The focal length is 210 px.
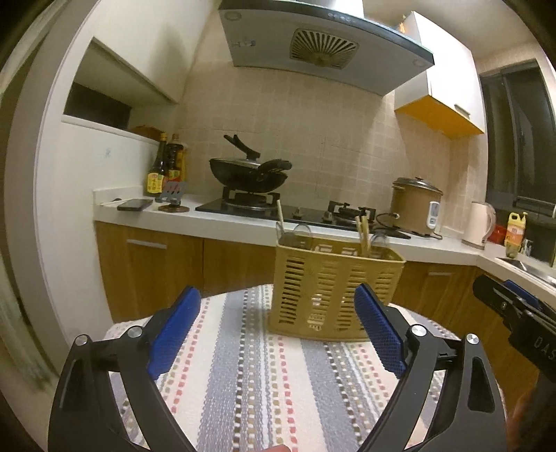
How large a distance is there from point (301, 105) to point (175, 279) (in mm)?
1005

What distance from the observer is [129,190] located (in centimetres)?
66.7

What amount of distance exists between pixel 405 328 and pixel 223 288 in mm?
558

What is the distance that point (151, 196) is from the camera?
0.78 m

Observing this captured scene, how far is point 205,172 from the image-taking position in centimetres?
104.6

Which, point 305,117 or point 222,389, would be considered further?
point 305,117

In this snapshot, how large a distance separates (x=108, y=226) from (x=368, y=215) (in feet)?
3.28

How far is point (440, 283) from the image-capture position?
622 millimetres

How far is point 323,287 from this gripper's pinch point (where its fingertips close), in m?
0.17

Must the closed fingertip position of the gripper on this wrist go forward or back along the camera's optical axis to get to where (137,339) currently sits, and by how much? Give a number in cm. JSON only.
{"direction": "back", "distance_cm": 6.9}

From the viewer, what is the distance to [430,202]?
769mm

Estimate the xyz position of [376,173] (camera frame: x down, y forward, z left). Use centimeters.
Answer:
(-32.3, 109.4, -56.1)

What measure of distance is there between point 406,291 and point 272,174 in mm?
612

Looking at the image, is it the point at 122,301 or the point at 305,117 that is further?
the point at 305,117

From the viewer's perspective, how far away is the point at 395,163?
1.08 m

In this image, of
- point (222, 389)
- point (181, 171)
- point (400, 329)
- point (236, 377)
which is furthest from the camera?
point (181, 171)

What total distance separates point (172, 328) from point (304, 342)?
0.26 metres

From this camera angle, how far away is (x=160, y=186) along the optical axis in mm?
761

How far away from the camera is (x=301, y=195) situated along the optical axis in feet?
3.61

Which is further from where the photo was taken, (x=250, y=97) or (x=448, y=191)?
(x=448, y=191)

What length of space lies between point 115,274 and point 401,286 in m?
0.95

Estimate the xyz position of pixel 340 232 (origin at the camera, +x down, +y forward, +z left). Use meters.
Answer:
(0.006, 0.582, -0.174)

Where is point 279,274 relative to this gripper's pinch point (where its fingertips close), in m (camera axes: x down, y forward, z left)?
(0.026, 0.156, -0.002)

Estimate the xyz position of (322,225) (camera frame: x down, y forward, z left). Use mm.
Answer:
(-14, 626, -132)

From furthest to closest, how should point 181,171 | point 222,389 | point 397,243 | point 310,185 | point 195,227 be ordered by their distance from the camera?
point 310,185 → point 181,171 → point 397,243 → point 195,227 → point 222,389

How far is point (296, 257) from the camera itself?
27.4cm

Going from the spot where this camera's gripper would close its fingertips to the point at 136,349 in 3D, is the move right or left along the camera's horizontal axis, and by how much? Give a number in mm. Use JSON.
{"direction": "left", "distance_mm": 52}
